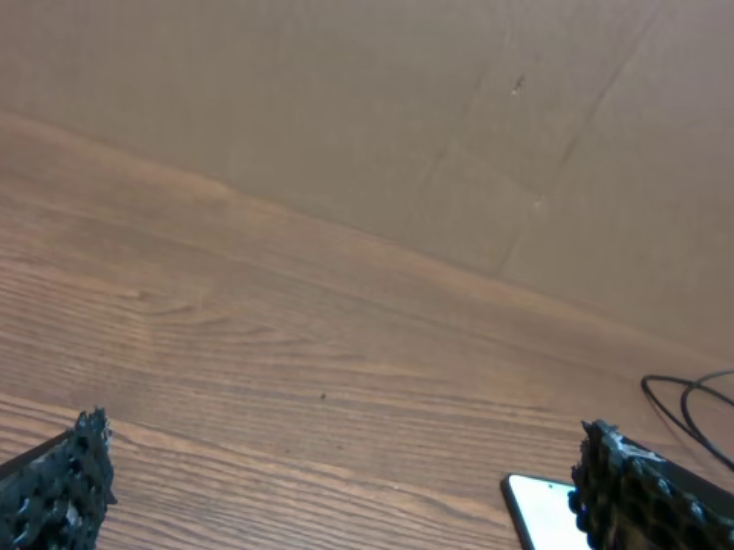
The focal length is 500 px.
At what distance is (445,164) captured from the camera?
2.003 ft

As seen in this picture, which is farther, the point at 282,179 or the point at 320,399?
the point at 282,179

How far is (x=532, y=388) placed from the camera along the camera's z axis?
18.88 inches

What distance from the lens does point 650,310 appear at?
737 millimetres

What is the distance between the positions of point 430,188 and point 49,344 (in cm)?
45.1

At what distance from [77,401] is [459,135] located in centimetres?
48.3

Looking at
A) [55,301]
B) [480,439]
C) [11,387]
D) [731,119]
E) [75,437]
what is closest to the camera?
[75,437]

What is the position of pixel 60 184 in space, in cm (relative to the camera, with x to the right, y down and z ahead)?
(-28.8, -8.6, 45.5)

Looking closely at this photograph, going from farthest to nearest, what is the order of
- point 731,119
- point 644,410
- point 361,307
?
1. point 731,119
2. point 644,410
3. point 361,307

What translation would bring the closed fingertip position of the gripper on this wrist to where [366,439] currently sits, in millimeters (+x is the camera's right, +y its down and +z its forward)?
(4, 79, 245)

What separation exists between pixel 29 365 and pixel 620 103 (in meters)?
0.635

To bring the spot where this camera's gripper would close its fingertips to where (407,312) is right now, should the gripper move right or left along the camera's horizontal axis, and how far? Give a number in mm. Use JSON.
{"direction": "right", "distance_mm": 45}

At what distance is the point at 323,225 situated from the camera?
1.994ft

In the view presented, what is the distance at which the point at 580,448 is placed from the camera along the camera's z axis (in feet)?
1.447

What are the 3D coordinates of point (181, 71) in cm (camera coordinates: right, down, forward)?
(-20.4, -22.4, 53.6)

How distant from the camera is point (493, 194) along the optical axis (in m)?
0.634

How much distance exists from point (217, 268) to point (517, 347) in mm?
322

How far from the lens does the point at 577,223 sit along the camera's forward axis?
66.1 centimetres

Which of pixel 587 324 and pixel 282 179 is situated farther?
pixel 587 324

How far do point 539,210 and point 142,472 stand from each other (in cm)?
55.1

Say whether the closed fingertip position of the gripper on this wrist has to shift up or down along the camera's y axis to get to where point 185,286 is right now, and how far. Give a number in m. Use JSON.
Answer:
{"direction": "up", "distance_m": 0.024}

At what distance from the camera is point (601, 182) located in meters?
0.636

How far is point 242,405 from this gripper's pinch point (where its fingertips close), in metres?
0.244

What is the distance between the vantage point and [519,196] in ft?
2.092

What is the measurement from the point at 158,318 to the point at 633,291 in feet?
2.107

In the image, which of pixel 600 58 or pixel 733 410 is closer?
pixel 600 58

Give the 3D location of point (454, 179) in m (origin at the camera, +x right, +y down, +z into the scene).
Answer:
(0.108, -0.118, 0.620)
